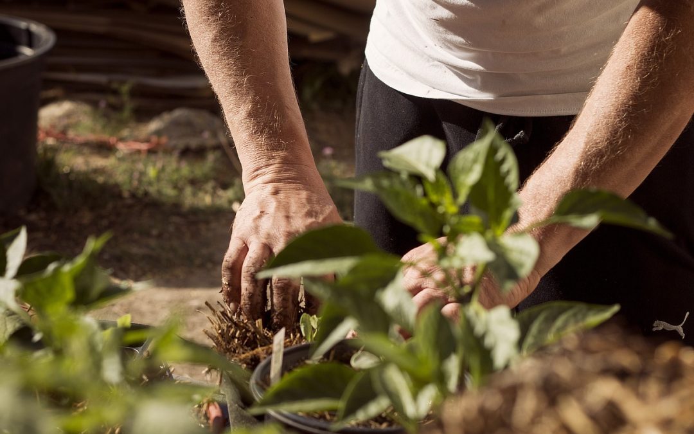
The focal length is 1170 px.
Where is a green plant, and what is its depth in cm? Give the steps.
Location: (394, 309)
Opposite edges: (261, 411), (591, 189)
Span in the image = √((591 − 261)² + (411 − 189)²) = 398 px
Actual span ≈ 36.4 cm
Distance = focal length × actual span / span in the image = 1170 × 36.4 / 398 = 107.0 cm
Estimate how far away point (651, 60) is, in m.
1.480
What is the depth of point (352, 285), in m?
1.060
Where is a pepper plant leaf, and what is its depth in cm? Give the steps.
Location: (602, 211)
Opposite edges: (558, 205), (671, 234)
Span in the image = √((671 − 558)² + (234 − 205)²) = 117 px
Actual span ≈ 10.6 cm
Distance = focal length × actual span / span in the image = 1170 × 10.6 / 117 = 106.0 cm
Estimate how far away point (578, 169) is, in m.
1.473
